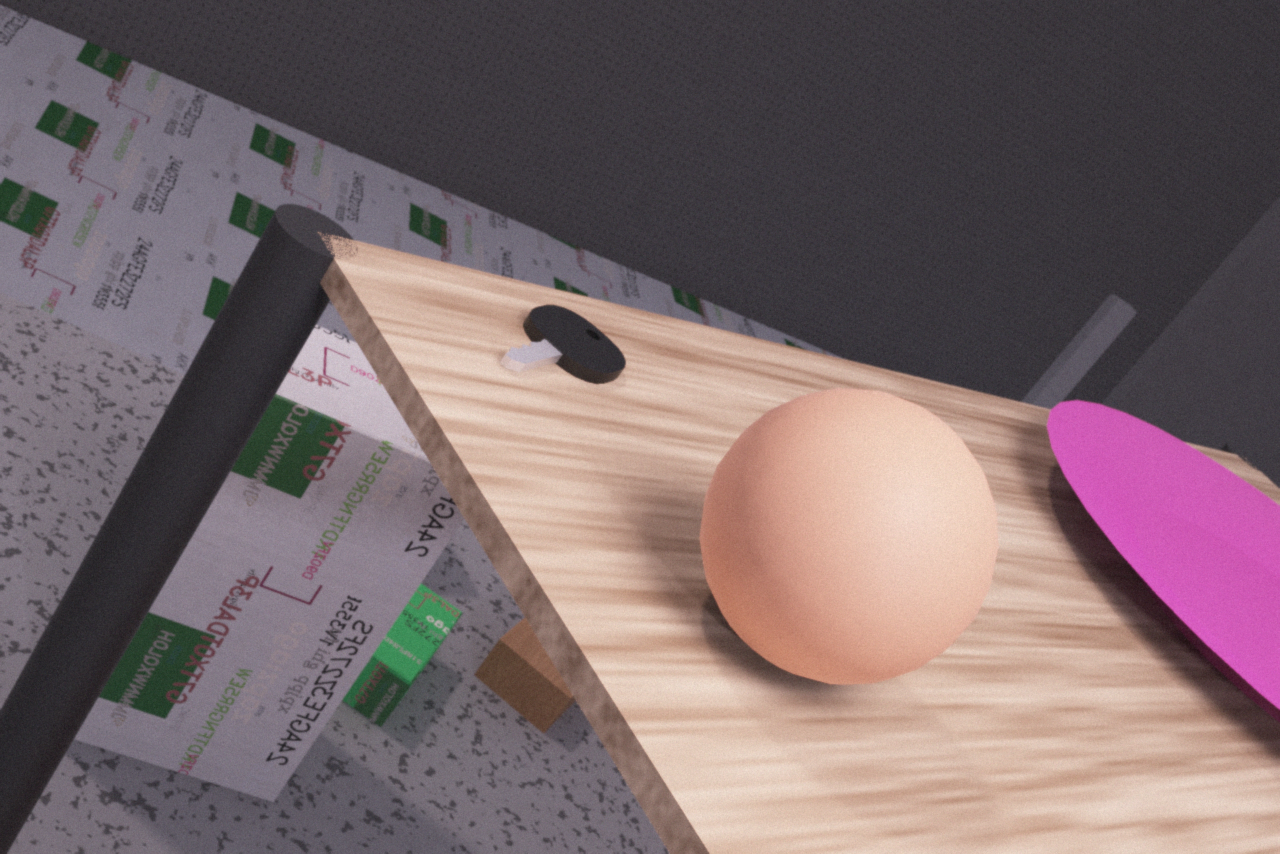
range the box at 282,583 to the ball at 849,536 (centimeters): 34.8
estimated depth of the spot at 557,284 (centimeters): 365.8
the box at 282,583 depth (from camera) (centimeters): 58.1
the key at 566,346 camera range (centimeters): 36.7
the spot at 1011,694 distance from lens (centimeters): 36.2
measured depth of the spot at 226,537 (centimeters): 56.6
